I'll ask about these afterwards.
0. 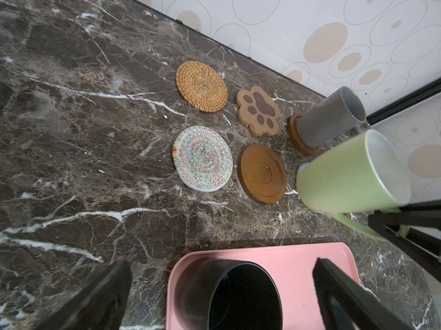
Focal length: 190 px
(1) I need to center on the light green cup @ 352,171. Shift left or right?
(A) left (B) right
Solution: B
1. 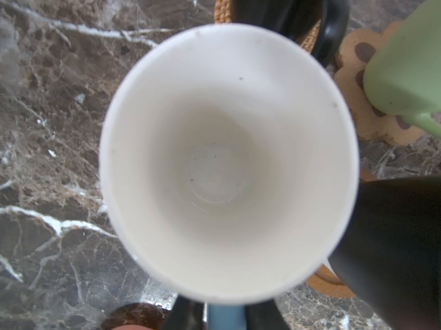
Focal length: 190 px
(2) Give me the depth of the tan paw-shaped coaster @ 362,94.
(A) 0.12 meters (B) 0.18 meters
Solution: B
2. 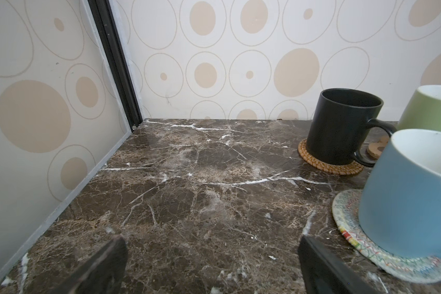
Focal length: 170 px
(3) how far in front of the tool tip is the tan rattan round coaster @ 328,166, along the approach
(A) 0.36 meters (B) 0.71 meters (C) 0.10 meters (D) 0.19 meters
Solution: D
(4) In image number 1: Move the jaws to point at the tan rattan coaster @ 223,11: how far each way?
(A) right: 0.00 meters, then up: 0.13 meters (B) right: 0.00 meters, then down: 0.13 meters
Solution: A
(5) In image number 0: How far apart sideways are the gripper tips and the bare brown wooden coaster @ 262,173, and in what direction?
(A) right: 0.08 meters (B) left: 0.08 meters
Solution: A
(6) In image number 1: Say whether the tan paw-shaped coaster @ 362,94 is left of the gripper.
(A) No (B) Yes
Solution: A
